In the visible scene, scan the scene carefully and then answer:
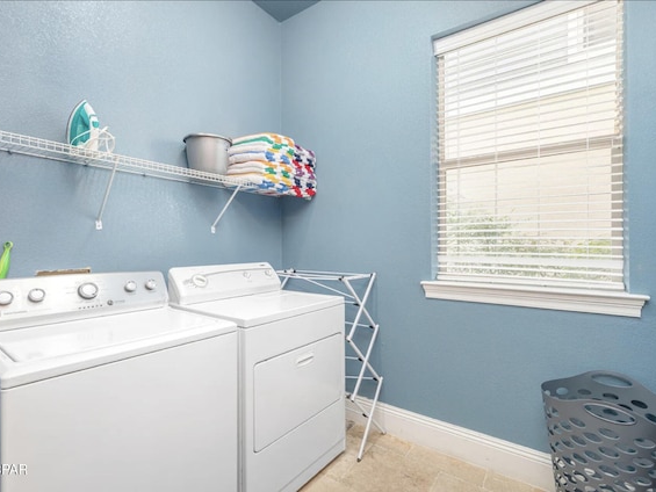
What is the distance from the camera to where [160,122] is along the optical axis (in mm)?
1781

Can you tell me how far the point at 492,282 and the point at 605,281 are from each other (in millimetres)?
444

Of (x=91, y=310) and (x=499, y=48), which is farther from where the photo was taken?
(x=499, y=48)

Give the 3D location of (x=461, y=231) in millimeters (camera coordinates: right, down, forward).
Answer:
(729, -79, 1895)

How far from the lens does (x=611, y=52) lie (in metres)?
1.53

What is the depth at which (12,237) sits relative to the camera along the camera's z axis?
131 centimetres

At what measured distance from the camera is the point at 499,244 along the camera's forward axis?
5.87 feet

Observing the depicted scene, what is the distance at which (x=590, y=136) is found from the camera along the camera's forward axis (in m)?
1.57

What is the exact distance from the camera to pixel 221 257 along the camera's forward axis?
2.09 metres

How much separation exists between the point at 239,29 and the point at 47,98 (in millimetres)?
1302

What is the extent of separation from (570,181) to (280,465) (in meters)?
1.82

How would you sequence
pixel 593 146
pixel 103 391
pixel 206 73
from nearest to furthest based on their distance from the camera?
pixel 103 391 → pixel 593 146 → pixel 206 73

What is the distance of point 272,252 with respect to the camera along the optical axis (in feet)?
8.07

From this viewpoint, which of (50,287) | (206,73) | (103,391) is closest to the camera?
(103,391)

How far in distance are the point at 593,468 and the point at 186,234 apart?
207 centimetres

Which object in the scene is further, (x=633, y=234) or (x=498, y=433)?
(x=498, y=433)

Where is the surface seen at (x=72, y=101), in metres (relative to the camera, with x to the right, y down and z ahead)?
(-1.12, -0.63, 1.46)

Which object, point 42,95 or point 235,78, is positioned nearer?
point 42,95

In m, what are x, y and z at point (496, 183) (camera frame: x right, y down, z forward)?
(0.87, -0.32, 1.81)

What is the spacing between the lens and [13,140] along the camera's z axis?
1270mm

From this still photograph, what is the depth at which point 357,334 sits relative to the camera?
7.12 feet

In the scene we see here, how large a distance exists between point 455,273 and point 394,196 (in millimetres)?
556

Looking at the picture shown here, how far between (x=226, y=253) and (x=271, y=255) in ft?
1.29
